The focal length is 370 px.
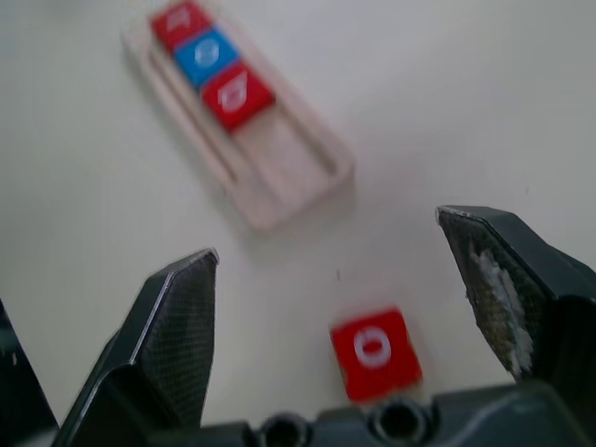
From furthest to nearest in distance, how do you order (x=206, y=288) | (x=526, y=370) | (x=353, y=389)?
(x=353, y=389), (x=206, y=288), (x=526, y=370)

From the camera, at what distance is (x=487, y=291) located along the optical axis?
0.259 feet

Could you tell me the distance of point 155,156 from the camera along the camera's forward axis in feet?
0.604

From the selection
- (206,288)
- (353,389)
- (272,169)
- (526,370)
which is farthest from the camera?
(272,169)

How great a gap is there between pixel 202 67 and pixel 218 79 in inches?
0.49

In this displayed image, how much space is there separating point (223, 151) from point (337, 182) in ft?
0.189

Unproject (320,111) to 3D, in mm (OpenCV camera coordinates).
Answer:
(14, -58, 189)

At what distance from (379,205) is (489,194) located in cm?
4.9

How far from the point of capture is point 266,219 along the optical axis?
16.8 cm

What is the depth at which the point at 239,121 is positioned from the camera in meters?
0.184

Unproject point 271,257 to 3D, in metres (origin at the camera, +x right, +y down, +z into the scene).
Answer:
(-0.010, 0.015, 0.163)

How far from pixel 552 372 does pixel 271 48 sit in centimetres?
19.5

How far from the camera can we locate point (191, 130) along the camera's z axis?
0.186m

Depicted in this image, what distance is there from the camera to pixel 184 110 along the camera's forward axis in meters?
0.191

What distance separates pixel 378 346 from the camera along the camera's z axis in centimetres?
13.3

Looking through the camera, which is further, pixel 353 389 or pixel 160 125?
pixel 160 125

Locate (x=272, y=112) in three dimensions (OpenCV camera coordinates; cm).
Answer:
(-1.1, -5.7, 18.8)

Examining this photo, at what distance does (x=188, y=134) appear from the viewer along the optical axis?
0.610 feet

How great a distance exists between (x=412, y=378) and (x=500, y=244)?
0.246 ft

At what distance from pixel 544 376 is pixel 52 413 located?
16.9 cm

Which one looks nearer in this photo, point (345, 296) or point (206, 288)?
point (206, 288)

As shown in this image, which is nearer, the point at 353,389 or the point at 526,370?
the point at 526,370

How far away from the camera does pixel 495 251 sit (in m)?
0.073
